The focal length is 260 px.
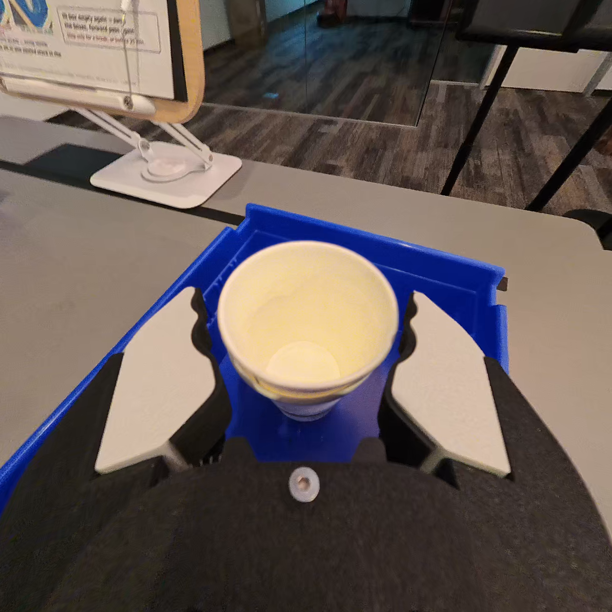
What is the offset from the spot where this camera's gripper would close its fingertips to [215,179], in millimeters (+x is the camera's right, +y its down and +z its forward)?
(-153, -205, 295)

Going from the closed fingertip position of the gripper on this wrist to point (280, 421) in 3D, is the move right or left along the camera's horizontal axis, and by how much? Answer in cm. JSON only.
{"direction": "left", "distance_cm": 2.1}

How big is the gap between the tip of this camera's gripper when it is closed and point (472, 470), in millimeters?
105

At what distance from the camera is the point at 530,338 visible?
0.266 m

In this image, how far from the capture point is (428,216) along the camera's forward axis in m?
0.383

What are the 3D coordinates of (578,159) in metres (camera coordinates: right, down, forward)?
(0.507, -0.273, 0.478)

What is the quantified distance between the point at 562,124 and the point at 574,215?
5.137ft

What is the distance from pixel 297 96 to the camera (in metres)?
2.730

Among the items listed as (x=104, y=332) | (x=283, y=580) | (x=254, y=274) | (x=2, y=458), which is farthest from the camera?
(x=104, y=332)

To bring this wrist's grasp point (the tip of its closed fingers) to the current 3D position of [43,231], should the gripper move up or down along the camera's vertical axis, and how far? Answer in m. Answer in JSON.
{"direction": "up", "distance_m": 0.096}

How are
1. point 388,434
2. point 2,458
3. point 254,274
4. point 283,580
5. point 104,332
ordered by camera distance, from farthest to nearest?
point 104,332 → point 2,458 → point 254,274 → point 388,434 → point 283,580

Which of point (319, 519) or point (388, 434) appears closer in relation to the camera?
point (319, 519)

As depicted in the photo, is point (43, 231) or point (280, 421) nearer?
point (280, 421)

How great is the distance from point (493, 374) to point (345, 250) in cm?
9.0

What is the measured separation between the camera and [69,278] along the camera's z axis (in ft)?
1.046

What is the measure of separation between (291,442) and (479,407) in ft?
0.578

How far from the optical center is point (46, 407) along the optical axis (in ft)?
0.760

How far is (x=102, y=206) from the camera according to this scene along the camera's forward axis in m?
0.404

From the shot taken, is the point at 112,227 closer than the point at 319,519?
No

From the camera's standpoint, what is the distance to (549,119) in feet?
7.421

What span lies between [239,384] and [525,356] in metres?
0.282

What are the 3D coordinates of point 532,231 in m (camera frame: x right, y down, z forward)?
(0.318, -0.105, 0.361)

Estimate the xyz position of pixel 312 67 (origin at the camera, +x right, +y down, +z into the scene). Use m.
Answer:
(0.085, -3.115, 3.352)

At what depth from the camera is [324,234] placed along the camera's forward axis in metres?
0.221

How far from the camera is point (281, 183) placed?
436 millimetres

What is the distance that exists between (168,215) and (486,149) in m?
2.486

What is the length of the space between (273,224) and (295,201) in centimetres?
19.6
